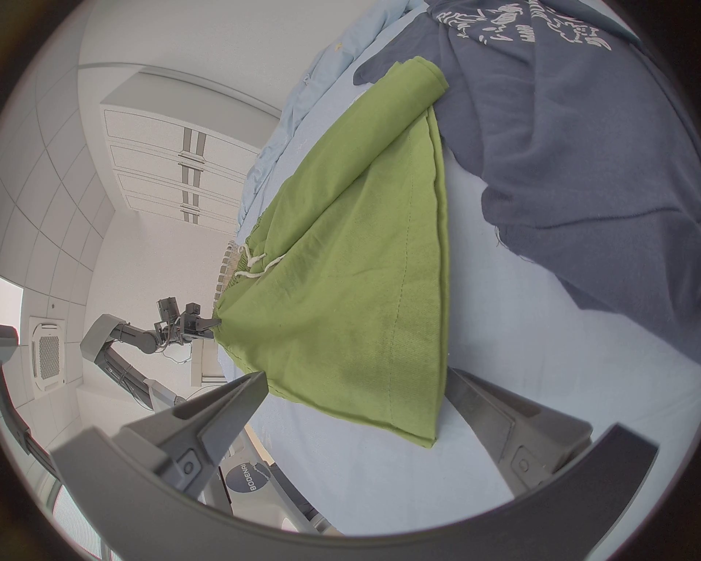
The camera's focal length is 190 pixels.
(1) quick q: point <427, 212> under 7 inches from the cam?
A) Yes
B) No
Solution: A) Yes
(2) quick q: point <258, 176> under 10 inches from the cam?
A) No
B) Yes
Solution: A) No
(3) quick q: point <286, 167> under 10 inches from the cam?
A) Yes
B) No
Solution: B) No
